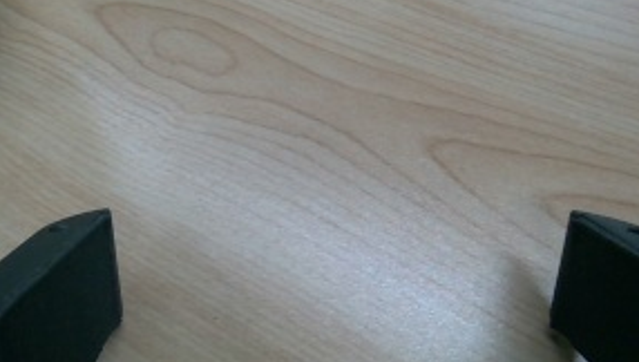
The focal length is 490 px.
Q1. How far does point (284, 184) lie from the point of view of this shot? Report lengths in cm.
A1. around 11.2 centimetres

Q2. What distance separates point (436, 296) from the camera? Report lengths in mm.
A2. around 101 millimetres

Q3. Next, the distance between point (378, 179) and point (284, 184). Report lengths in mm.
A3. around 22 millimetres

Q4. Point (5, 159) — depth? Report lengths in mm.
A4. around 112 millimetres

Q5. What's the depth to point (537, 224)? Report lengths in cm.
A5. around 11.0 centimetres

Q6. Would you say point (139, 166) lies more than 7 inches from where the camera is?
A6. no

